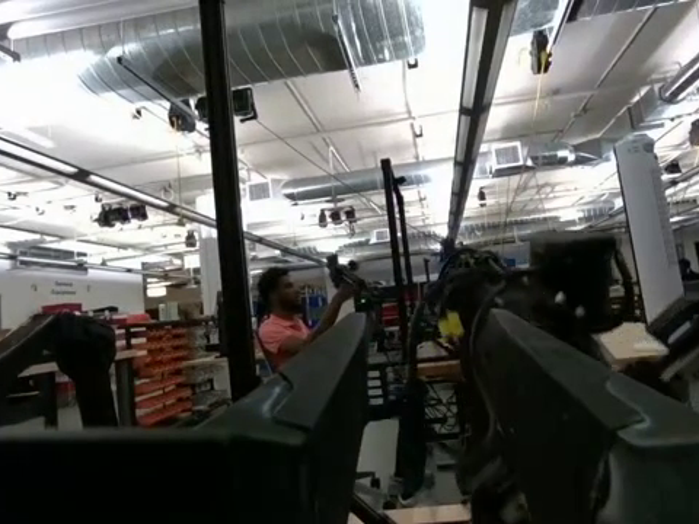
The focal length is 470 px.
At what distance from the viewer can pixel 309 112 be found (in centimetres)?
423.3

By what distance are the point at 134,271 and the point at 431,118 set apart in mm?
3784

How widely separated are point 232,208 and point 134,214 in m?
5.290

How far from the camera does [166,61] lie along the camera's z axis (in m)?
2.695

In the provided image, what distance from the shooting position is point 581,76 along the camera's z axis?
396.7 cm

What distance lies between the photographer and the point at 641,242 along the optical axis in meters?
1.954

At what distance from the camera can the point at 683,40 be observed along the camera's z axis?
3.525 metres

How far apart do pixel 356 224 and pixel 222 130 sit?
16.670 ft

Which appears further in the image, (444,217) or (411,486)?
(444,217)

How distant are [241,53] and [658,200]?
7.404 feet

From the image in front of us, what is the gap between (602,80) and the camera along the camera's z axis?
13.280 feet

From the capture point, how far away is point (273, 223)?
5676mm

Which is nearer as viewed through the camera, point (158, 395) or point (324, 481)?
point (324, 481)

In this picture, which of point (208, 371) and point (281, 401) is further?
point (208, 371)

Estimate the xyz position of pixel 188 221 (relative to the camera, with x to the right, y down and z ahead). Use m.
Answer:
(-1.877, -0.471, 5.668)

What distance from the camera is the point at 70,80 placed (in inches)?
111.76

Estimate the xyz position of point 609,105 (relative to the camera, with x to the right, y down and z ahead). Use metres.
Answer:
(2.570, -1.548, 4.512)

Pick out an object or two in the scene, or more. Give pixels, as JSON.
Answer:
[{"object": "person", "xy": [280, 328]}]
